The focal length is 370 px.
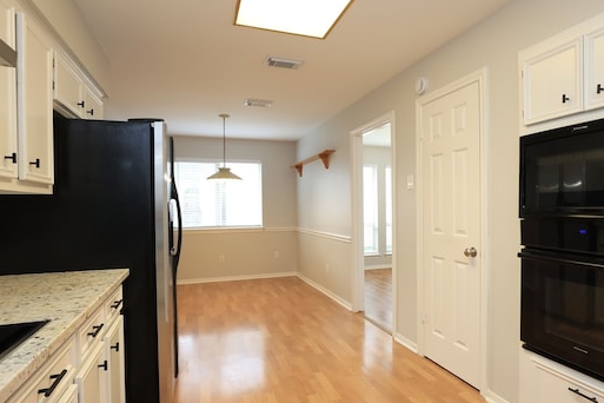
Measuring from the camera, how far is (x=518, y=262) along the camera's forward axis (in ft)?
6.96

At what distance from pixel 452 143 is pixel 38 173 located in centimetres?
253

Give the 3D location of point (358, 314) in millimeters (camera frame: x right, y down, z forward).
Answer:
(687, 1353, 4365)

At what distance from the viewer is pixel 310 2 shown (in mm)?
2213

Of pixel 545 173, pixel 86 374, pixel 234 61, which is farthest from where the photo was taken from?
pixel 234 61

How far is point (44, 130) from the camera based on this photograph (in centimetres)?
185

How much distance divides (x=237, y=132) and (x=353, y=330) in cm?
379

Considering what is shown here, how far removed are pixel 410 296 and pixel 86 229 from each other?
102 inches

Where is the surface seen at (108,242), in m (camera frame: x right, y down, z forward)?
(-1.10, 0.24, 2.20)

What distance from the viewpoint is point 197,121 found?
5.45 m

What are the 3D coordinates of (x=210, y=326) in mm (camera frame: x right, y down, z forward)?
(-988, 1367, 4060)

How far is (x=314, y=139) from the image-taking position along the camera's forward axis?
19.3 ft

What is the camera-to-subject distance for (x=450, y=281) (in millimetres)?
2732

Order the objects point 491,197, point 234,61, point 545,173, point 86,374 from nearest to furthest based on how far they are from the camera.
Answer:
point 86,374 < point 545,173 < point 491,197 < point 234,61

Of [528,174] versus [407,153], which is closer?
[528,174]

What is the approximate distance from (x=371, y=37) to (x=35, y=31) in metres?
2.00

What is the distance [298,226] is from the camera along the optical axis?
6.80m

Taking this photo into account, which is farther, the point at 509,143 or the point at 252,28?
the point at 252,28

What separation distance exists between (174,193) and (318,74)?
5.83 ft

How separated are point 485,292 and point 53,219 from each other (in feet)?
8.69

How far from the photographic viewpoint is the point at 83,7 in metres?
2.37

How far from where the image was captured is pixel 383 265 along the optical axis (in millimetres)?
7439
